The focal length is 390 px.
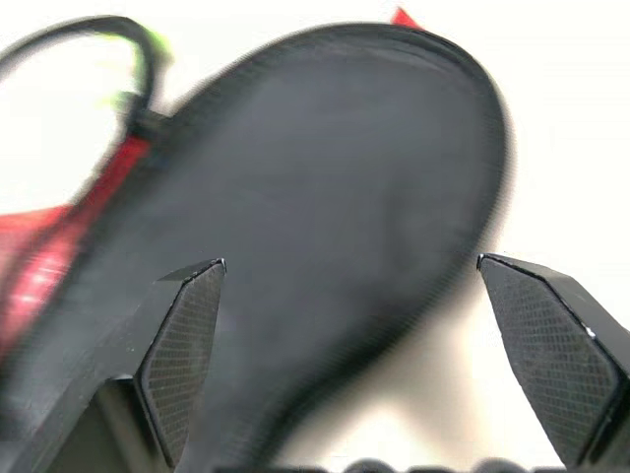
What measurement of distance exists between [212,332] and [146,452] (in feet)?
0.110

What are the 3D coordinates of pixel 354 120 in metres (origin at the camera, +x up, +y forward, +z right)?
(0.054, 0.180, 0.020)

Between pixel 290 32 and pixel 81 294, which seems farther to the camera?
pixel 290 32

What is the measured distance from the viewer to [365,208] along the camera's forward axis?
0.166m

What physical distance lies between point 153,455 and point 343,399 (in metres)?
0.079

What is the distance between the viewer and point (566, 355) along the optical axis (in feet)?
0.224

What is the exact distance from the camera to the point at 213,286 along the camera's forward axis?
0.094 m

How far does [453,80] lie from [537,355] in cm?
15.3

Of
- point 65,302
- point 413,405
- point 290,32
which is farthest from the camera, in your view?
point 290,32

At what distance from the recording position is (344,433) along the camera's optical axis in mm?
127

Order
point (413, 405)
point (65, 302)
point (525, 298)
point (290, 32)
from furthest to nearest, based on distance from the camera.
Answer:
point (290, 32)
point (65, 302)
point (413, 405)
point (525, 298)

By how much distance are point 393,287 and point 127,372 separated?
0.105m

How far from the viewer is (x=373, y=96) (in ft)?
0.627

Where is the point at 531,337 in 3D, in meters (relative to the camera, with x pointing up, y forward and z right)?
(-0.021, 0.079, 0.045)

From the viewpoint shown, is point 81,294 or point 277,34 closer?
point 81,294

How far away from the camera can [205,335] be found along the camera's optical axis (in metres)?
0.087

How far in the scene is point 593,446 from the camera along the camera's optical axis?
0.204 ft

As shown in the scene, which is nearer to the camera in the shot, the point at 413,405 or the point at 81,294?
the point at 413,405

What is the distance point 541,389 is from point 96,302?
17.8 cm

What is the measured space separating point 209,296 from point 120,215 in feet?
0.435

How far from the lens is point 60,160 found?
233 mm

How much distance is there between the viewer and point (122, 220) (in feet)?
0.644

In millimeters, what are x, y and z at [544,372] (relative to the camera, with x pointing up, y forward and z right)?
(-27, 75, 45)
